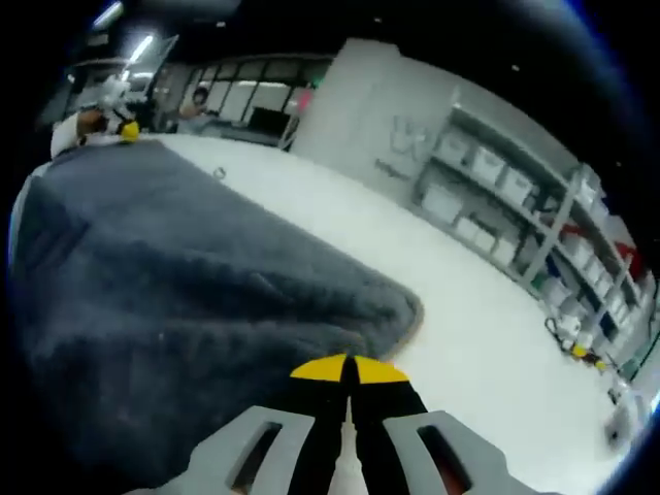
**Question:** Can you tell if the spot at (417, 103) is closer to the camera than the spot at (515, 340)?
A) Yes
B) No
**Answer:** B

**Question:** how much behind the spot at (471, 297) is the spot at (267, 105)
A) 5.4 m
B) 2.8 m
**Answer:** B

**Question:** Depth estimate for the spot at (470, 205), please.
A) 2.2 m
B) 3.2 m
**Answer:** A

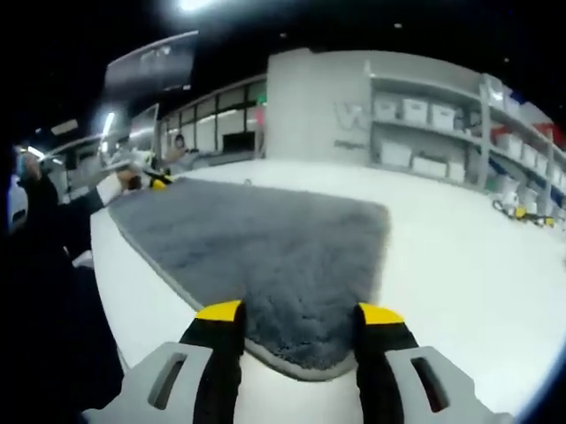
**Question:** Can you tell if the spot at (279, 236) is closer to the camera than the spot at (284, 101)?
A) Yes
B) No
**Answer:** A

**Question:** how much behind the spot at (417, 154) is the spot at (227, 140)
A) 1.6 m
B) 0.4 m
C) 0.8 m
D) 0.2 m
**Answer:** A

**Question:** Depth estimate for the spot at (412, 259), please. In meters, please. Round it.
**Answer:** 0.2 m

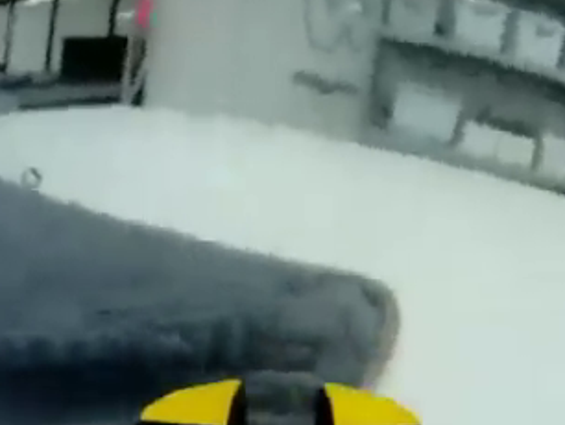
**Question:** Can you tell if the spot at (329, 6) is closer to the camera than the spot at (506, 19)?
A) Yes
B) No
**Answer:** B

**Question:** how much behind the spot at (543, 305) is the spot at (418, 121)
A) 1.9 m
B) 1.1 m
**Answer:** A

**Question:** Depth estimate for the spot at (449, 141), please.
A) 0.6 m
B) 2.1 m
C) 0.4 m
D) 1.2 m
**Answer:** B

